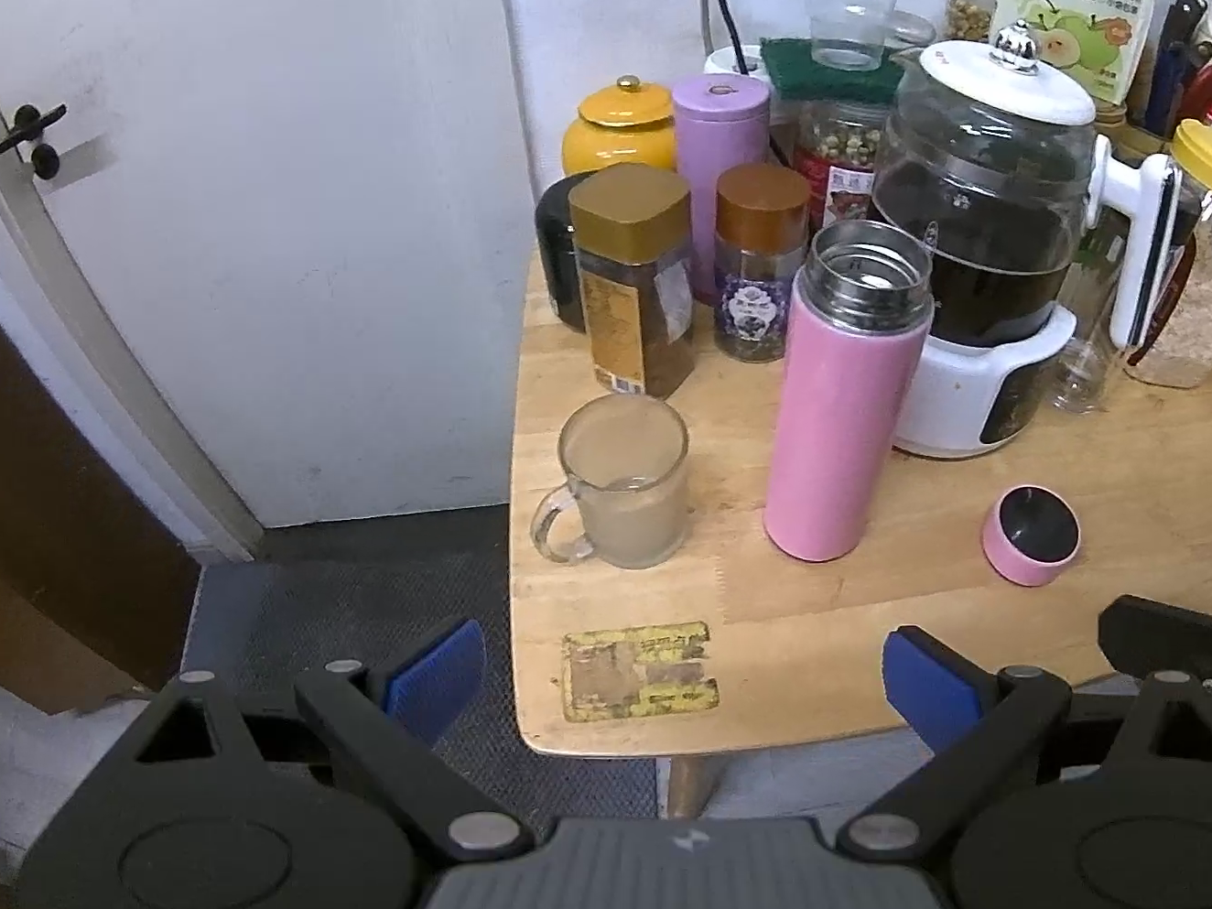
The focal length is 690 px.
Suppose the image is a map with north at the bottom. Is the purple tumbler north of the pink thermos bottle at 838,404? Format: JSON -> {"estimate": "no"}
A list sorted from nearest to farthest from the camera puts the purple tumbler before the pink thermos bottle at 838,404. Is that order wrong or correct? Format: JSON -> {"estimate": "wrong"}
Viewing this photo on a small screen that starts at the top and scrolls down, which of the purple tumbler or the pink thermos bottle at 838,404 comes into view first? Format: JSON -> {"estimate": "the purple tumbler"}
